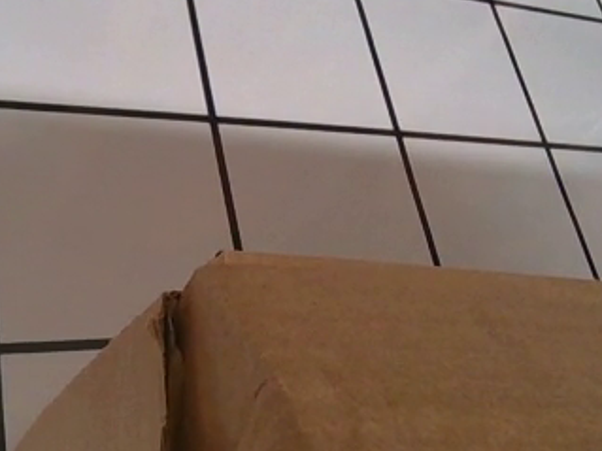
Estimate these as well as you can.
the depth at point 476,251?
About 0.369 meters
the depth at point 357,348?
About 0.095 meters
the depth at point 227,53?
About 0.351 meters
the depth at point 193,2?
About 0.356 meters
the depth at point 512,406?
About 0.097 meters
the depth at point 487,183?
About 0.394 meters
